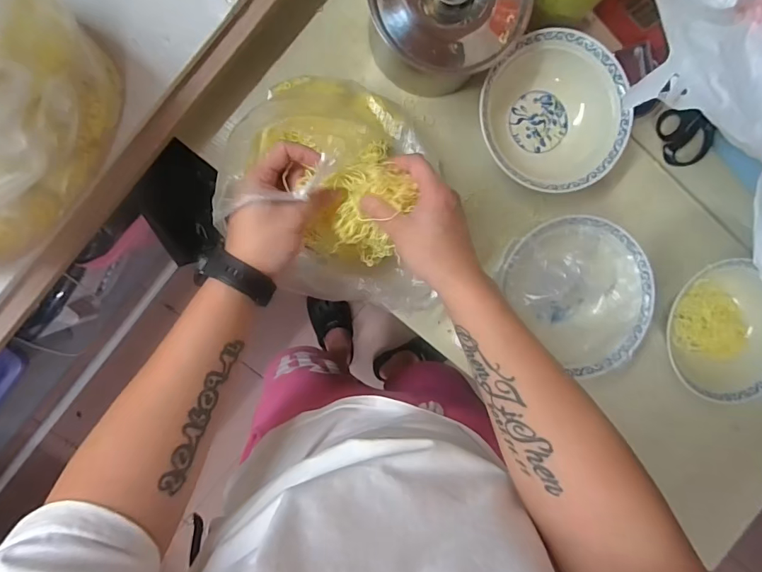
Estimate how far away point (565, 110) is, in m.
0.512
